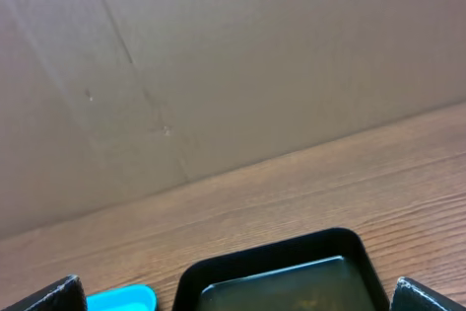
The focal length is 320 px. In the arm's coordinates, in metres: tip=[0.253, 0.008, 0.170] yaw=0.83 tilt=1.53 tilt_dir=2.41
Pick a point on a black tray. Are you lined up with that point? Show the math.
Black tray: pixel (297, 285)
Going straight down, the gripper lands: below the image
Offset right in the image: about 0.001 m
Offset up in the image: about 0.172 m
Image right, in the arm's axes = (cos(yaw), sin(yaw)) = (cos(0.83), sin(0.83)) = (0.675, 0.738)
Image up, in the arm's axes = (-sin(yaw), cos(yaw)) = (-0.738, 0.675)
Move = offset right * image right + offset up * image up = 0.001 * (0.675, 0.738) + 0.172 * (-0.738, 0.675) = (-0.126, 0.117) m
New position = tip + move = (0.253, 0.008) + (-0.126, 0.117) = (0.127, 0.125) m
Distance to move = sqrt((-0.126)^2 + 0.117^2) = 0.172 m
Lined up (within 0.02 m)? 0.172 >= 0.02, so no
